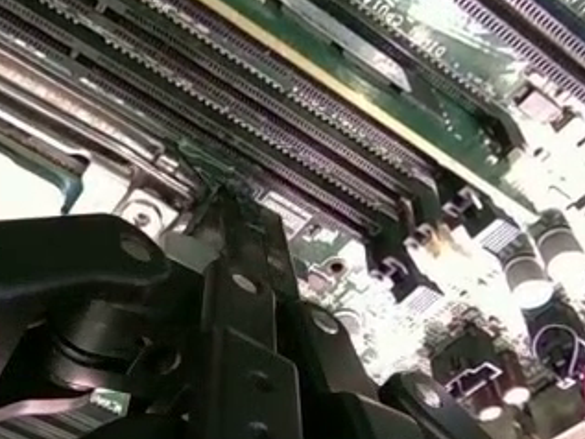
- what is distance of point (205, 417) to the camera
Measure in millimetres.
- Approx. 83 mm
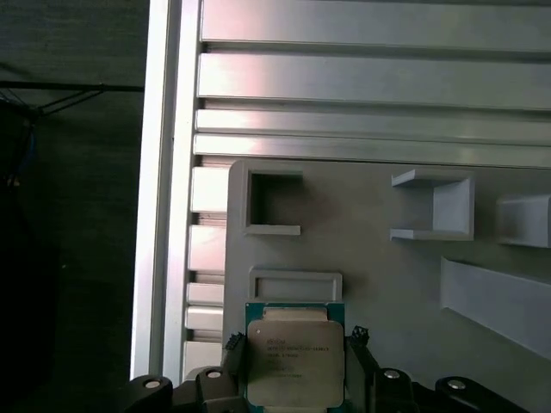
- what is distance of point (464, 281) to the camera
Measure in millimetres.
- Approx. 199 mm
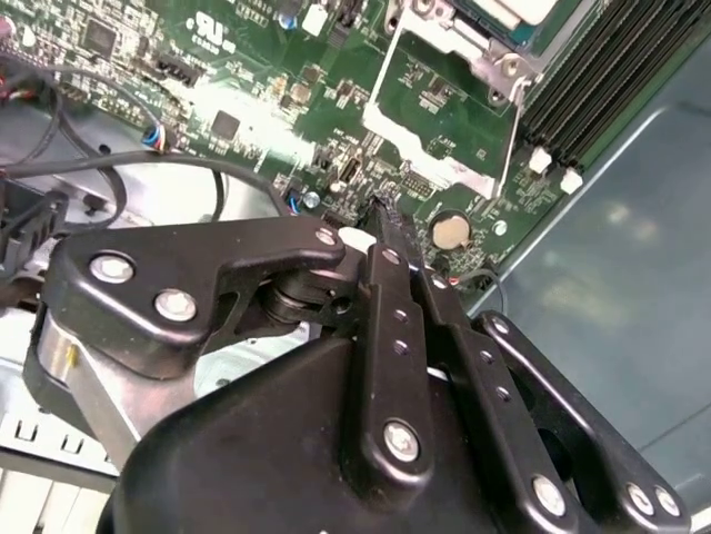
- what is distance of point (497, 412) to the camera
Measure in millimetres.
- Approx. 82 mm
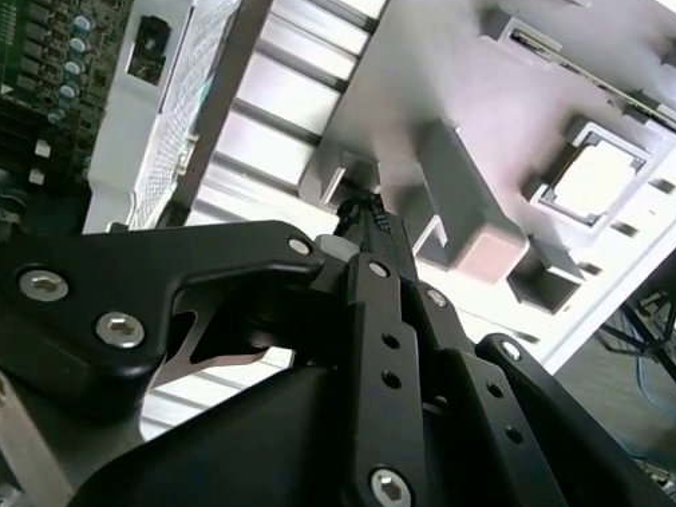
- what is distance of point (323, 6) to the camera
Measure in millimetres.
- Approx. 314 mm
